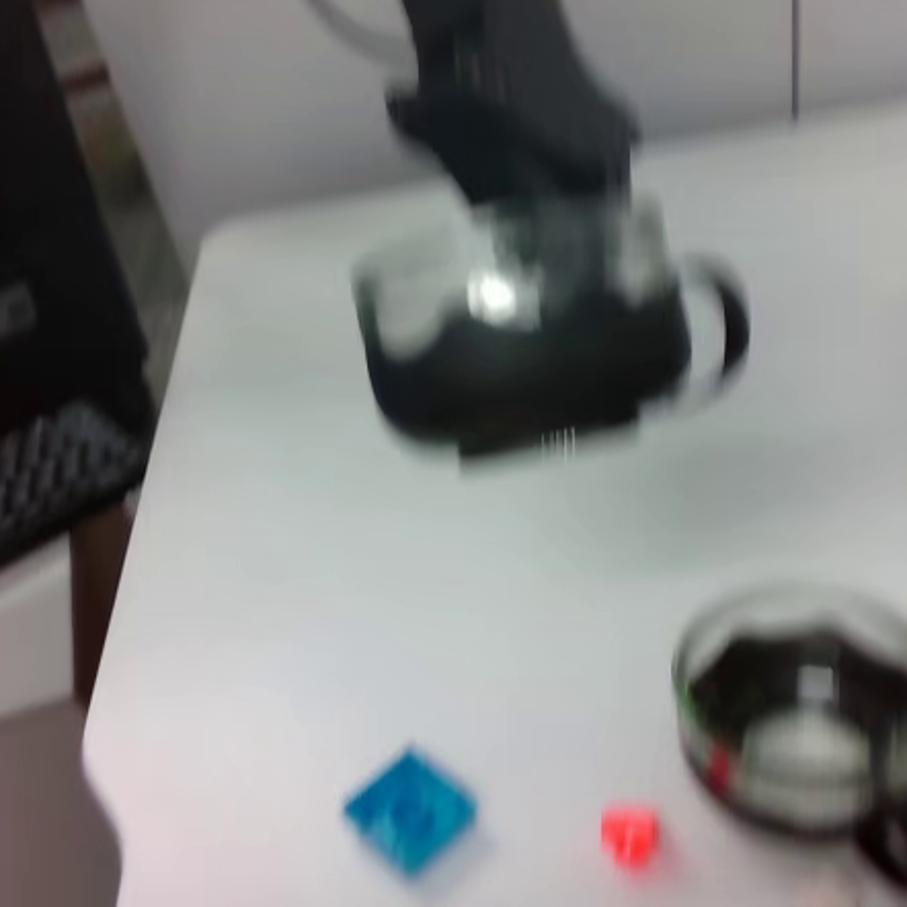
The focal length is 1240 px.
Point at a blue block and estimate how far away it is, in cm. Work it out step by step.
Location: (413, 809)
Edge pixels: (375, 847), (446, 776)
Apparent span = sqrt((446 - 375)^2 + (847 - 776)^2) = 100 px
Physical span: about 3.2 cm
Distance = focal length * physical span / apparent span = 1240 * 3.2 / 100 = 39.7 cm
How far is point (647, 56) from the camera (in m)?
0.728
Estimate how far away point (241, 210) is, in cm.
79.7
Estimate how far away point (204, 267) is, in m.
0.739
